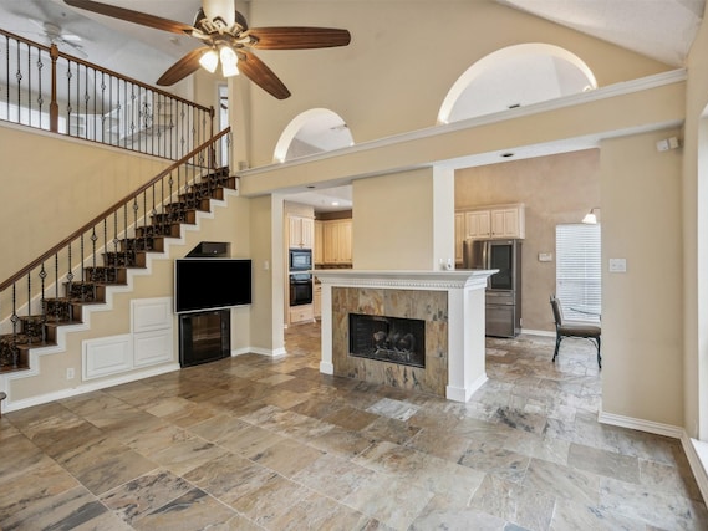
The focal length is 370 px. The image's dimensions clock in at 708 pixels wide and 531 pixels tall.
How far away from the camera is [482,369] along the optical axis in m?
4.31

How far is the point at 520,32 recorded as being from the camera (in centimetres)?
339

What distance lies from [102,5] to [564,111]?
3.55 m

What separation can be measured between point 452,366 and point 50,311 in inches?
184

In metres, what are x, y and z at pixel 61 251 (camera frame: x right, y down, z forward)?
(-3.84, -0.18, 4.69)

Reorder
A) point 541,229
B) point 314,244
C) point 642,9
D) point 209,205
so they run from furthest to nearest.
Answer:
point 314,244 → point 541,229 → point 209,205 → point 642,9

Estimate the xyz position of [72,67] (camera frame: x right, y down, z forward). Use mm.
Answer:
(-5416, -3802, 6896)

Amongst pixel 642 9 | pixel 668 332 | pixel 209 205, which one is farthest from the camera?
pixel 209 205

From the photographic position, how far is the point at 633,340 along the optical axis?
315cm

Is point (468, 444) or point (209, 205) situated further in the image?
point (209, 205)

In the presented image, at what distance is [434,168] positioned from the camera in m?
3.97

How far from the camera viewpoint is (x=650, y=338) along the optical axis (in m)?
3.09

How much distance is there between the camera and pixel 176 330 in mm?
4830

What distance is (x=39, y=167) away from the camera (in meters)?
4.42

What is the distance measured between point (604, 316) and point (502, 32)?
269 cm

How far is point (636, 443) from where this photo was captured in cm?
292

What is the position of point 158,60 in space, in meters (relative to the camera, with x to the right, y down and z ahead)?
(-3.72, -3.89, 6.88)

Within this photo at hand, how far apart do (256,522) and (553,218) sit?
673 centimetres

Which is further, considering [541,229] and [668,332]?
[541,229]

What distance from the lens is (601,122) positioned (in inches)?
120

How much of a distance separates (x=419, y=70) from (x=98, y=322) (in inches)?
176

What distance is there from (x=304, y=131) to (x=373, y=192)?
344 centimetres

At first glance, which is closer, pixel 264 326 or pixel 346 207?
pixel 264 326
